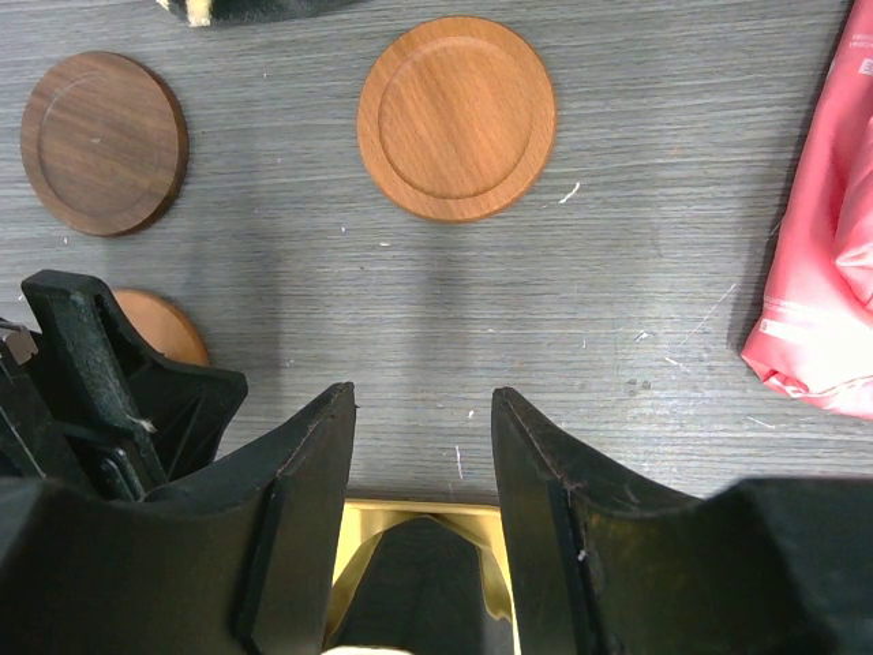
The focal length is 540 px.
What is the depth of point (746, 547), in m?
0.036
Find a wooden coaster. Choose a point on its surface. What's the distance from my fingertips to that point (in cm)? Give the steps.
Where the fingertips would meet: at (421, 398), depth ≈ 14.9 cm
Wooden coaster: at (104, 137), depth ≈ 26.3 cm
Forward = object depth - fingertip depth = 26.3 - 14.9 = 11.4 cm
Right of the fingertips ≈ -15.9 cm
Down from the fingertips ≈ -11.5 cm
Total distance = √(forward² + right² + down²) = √(11.4² + (-15.9)² + (-11.5)²) = 22.7 cm
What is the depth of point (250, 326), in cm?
27.0
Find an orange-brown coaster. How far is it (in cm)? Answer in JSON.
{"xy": [165, 328], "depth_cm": 26.9}
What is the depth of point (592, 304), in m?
0.245
